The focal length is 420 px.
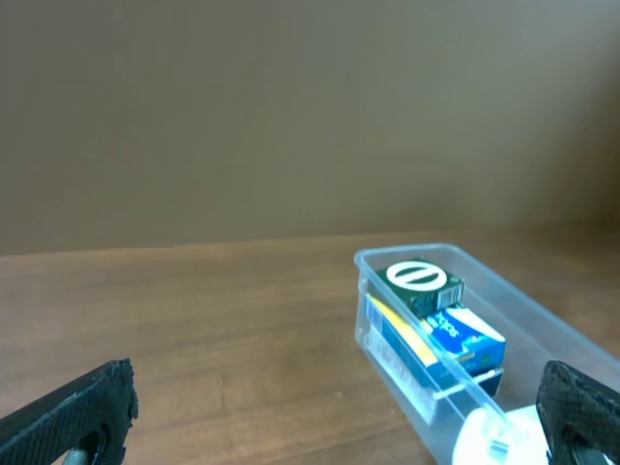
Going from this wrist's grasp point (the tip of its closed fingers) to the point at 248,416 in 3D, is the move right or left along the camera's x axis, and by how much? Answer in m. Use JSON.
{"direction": "left", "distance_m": 0.057}

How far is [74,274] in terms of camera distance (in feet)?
1.761

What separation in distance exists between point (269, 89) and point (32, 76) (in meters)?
0.269

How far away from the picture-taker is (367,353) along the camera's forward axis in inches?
17.00

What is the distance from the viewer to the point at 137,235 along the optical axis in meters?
0.604

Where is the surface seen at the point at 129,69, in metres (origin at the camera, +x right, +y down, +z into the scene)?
(-0.214, -0.195, 0.513)

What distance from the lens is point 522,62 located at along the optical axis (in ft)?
2.203

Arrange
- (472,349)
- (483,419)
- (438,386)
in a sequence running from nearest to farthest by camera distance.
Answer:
(483,419) < (438,386) < (472,349)

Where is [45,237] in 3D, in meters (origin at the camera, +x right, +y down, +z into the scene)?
(-0.343, 0.006, 0.568)

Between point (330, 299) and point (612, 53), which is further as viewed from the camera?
point (612, 53)

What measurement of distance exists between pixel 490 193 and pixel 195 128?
0.539 m

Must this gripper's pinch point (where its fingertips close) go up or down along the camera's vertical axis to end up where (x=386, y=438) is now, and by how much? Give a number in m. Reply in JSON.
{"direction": "down", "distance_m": 0.137}

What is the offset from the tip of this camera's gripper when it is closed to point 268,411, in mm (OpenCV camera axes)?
(-41, 119, 267)

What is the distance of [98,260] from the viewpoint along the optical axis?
57.4cm

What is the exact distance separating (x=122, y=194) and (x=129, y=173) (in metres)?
0.031

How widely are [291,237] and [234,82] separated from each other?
250 mm

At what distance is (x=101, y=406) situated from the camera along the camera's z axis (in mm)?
85

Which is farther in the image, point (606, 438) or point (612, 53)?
point (612, 53)

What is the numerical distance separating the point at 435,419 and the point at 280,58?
0.465 metres

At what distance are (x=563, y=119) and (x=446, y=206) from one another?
28.0 centimetres

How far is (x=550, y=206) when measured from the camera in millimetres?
843

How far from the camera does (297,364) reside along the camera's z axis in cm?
41.7

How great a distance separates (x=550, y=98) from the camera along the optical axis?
2.371ft

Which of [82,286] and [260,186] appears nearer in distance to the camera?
[82,286]

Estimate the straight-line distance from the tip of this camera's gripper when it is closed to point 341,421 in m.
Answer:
0.291

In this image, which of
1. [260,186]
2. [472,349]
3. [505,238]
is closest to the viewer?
[472,349]

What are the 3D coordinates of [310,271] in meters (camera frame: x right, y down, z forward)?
(0.002, 0.055, 0.589)
